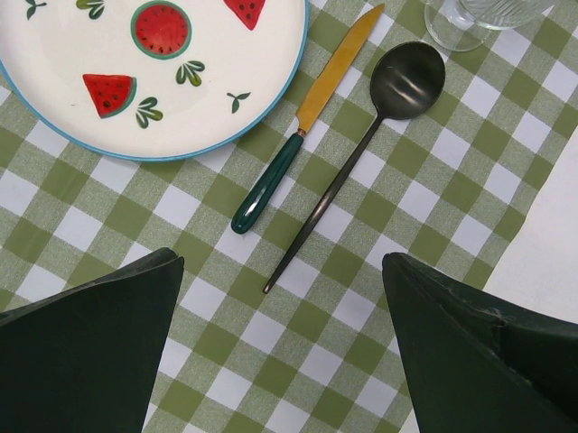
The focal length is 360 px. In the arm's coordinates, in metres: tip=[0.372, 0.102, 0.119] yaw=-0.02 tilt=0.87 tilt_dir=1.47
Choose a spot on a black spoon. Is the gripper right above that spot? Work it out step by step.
Black spoon: pixel (355, 156)
Going straight down, the gripper lands at: (268, 238)
Error right in the image ≈ 0.062 m
Error up in the image ≈ 0.060 m
Image right, in the arm's axes = (cos(yaw), sin(yaw)) = (cos(-0.02), sin(-0.02)) = (1.000, -0.020)
Image up, in the arm's axes = (-sin(yaw), cos(yaw)) = (0.020, 1.000)
Move = error right × image right + error up × image up = 0.062 × (1.000, -0.020) + 0.060 × (0.020, 1.000) = (0.063, 0.059) m
New position = tip + move = (0.372, 0.102) + (0.063, 0.059) = (0.435, 0.161) m
Length of the move = √(0.063² + 0.059²) = 0.086 m
Lined up (within 0.02 m)? 0.086 ≥ 0.02, so no
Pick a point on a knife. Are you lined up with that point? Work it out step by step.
Knife: pixel (302, 122)
Going straight down, the gripper lands at: (268, 238)
Error right in the image ≈ 0.024 m
Error up in the image ≈ 0.085 m
Image right, in the arm's axes = (cos(yaw), sin(yaw)) = (cos(-0.02), sin(-0.02)) = (1.000, -0.020)
Image up, in the arm's axes = (-sin(yaw), cos(yaw)) = (0.020, 1.000)
Move = error right × image right + error up × image up = 0.024 × (1.000, -0.020) + 0.085 × (0.020, 1.000) = (0.026, 0.085) m
New position = tip + move = (0.372, 0.102) + (0.026, 0.085) = (0.398, 0.187) m
Length of the move = √(0.026² + 0.085²) = 0.089 m
Lined up (within 0.02 m)? 0.089 ≥ 0.02, so no
